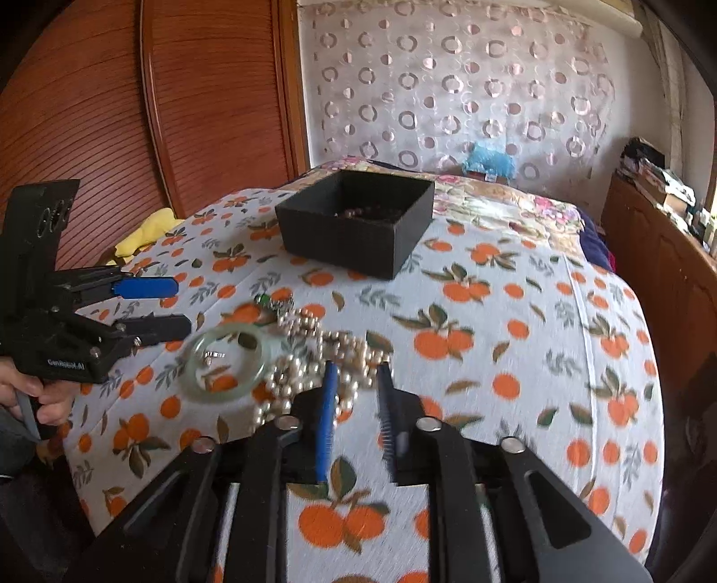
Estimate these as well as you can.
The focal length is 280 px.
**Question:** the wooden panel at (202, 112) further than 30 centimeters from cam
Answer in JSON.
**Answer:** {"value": true}

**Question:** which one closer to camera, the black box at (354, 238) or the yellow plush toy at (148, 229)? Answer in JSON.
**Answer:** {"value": "black box"}

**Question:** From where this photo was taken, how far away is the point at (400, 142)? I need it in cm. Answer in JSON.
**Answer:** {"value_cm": 186.3}

